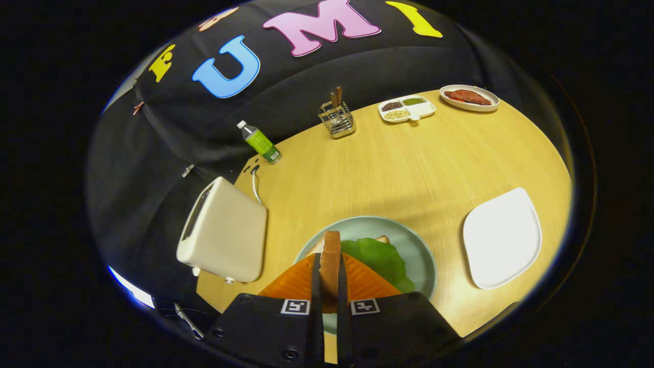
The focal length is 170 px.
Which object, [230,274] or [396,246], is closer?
[396,246]

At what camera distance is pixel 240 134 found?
69.7 centimetres

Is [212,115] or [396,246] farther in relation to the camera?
[212,115]

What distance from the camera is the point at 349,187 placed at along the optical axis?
0.326 m

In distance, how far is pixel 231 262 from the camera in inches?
9.54

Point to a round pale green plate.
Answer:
(416, 245)

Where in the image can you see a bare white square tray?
(503, 237)

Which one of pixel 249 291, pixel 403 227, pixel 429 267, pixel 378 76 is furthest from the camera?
pixel 378 76

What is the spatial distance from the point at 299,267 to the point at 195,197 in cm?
104.6

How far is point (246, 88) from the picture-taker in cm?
49.3

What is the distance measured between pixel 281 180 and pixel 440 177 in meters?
0.412

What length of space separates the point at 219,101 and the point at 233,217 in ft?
2.158

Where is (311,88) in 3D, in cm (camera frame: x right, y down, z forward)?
(-7.6, -44.4, 52.3)

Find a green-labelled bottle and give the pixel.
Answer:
(260, 142)

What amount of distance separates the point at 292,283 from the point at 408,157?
309 mm

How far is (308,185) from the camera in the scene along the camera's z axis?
39.6cm

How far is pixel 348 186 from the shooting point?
1.081 feet

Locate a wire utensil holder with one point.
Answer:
[337, 118]

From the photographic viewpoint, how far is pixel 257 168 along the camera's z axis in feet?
2.130

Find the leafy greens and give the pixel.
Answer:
(380,258)

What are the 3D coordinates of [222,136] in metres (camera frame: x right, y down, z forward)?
(-0.570, -0.324, 0.691)

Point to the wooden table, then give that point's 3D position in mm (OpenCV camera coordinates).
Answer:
(398, 163), at (129, -59, 301)

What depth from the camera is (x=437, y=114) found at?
33.0 centimetres
